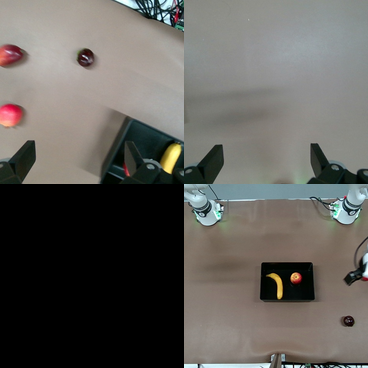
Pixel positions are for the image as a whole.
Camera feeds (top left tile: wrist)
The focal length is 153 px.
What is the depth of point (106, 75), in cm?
54.8
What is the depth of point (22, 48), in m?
0.560
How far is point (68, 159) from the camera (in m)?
0.567
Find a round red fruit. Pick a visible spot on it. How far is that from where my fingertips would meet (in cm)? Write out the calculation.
Where the fingertips would meet: at (79, 148), depth ≈ 16.4 cm
Round red fruit: at (9, 115), depth ≈ 50.9 cm
Forward = object depth - fingertip depth = 50.9 - 16.4 = 34.5 cm
Right of the fingertips ≈ -25.9 cm
Down from the fingertips ≈ 1.9 cm
Distance = √(forward² + right² + down²) = √(34.5² + (-25.9)² + 1.9²) = 43.2 cm
